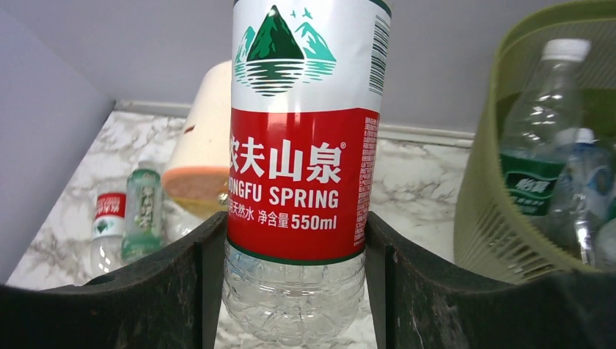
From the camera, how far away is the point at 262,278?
4.42 inches

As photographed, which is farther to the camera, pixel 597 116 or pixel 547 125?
pixel 597 116

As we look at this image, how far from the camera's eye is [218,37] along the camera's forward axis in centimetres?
52.7

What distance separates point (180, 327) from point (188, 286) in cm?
1.1

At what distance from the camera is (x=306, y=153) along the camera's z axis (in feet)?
0.337

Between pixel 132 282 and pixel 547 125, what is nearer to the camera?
pixel 132 282

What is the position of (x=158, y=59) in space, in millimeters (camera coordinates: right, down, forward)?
(-295, -229, 628)

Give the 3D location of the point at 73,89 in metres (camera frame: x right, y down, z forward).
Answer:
(-0.565, -0.204, 0.763)

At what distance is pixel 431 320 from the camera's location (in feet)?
0.208

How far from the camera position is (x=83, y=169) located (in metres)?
0.739

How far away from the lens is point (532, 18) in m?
0.281

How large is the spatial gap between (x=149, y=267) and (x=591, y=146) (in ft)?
1.381

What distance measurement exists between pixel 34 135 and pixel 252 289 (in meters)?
0.836

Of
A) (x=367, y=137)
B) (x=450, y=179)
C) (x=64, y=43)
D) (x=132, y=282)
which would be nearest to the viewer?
(x=132, y=282)

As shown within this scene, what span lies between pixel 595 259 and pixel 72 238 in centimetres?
83.8

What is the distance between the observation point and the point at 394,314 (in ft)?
0.297

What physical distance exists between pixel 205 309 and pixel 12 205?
82.2cm

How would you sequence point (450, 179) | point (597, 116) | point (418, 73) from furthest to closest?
point (450, 179), point (418, 73), point (597, 116)

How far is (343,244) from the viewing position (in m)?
0.112

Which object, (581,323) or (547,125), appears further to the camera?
(547,125)

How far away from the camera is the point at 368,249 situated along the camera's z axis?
0.419ft

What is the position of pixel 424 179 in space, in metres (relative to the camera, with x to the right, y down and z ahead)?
(0.202, 0.010, 0.547)

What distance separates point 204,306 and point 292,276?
0.031m
